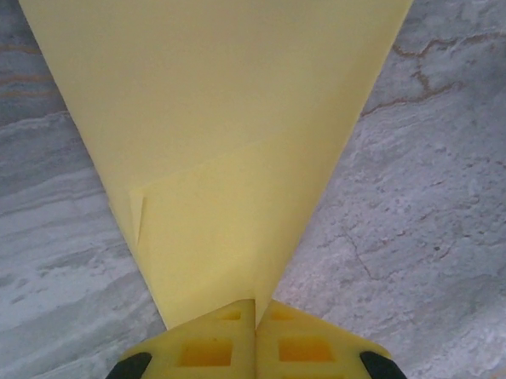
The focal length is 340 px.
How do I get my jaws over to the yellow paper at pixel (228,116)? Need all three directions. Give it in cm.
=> 0.7 cm to the left; 5.0 cm up; 2.8 cm forward.
